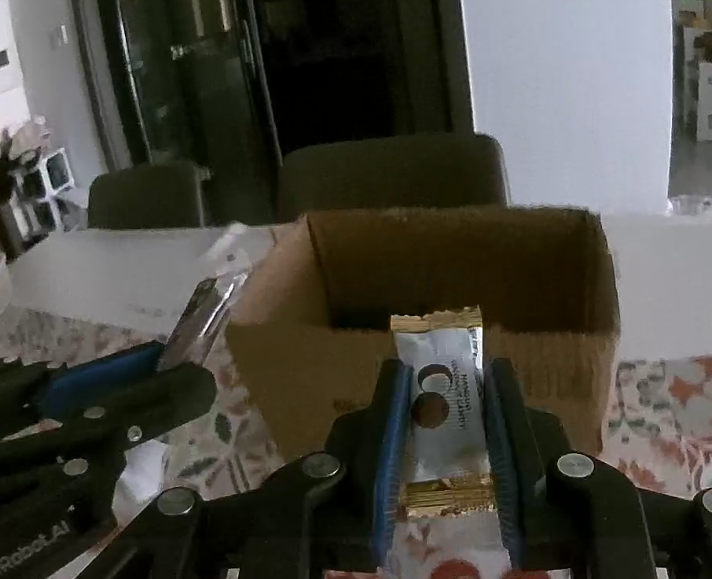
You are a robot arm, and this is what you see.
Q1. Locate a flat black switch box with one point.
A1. I don't see the flat black switch box anywhere in the frame.

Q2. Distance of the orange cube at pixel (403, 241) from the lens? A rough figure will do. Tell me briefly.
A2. I don't see the orange cube anywhere in the frame.

